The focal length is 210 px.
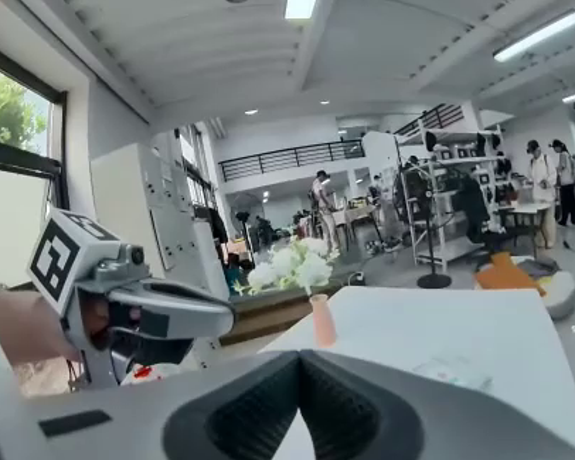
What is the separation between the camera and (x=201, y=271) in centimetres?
206.5

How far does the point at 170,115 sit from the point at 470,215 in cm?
409.0

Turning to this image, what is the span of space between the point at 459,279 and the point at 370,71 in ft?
10.00

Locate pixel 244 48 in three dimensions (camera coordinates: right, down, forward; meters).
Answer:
(-0.462, -1.900, 1.873)

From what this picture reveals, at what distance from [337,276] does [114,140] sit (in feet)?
9.60

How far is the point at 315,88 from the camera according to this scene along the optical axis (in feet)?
8.70

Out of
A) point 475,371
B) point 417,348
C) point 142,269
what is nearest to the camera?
point 142,269

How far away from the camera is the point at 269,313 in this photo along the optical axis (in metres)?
2.31

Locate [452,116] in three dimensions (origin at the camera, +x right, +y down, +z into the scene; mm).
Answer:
(5364, -3844, 5561)

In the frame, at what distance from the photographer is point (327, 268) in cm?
44.2

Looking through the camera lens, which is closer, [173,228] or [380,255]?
[173,228]

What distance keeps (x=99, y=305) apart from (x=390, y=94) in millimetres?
3866

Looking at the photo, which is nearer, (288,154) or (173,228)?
(173,228)

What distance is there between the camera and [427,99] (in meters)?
2.92

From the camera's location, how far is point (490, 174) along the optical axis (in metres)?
2.63

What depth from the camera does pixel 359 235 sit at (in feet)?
14.18

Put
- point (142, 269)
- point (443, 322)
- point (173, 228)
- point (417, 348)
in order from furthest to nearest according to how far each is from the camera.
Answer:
point (173, 228) → point (443, 322) → point (417, 348) → point (142, 269)

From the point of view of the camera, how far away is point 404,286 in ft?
7.66

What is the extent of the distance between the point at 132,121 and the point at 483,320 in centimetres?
314.1

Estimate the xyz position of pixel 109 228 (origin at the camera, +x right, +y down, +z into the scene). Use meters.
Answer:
(-1.257, -0.028, 1.277)

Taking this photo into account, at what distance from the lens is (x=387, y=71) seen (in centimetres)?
261.0

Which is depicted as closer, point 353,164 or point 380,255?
point 380,255

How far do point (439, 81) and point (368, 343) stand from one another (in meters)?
4.41
